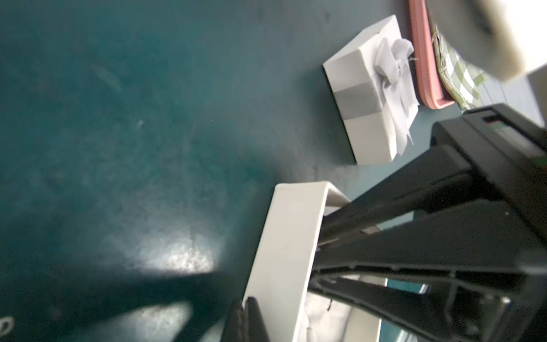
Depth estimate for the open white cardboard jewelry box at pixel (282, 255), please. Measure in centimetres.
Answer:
10 cm
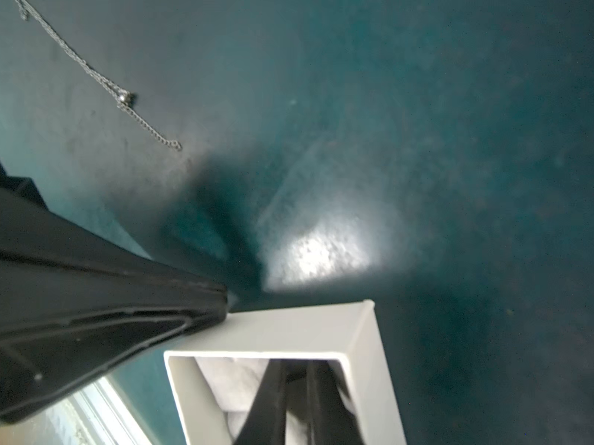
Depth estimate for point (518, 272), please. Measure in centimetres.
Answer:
7 cm
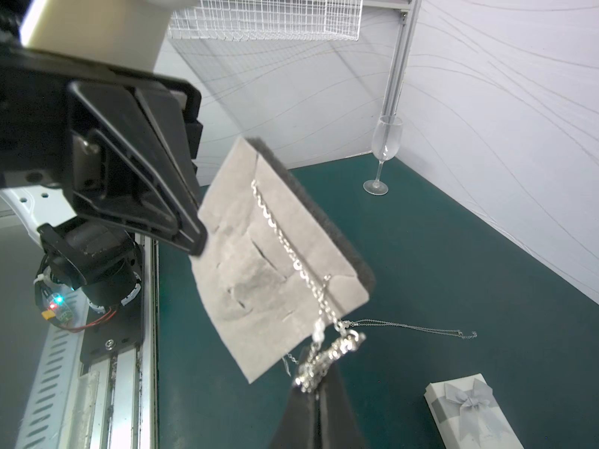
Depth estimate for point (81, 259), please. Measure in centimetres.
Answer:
32 cm
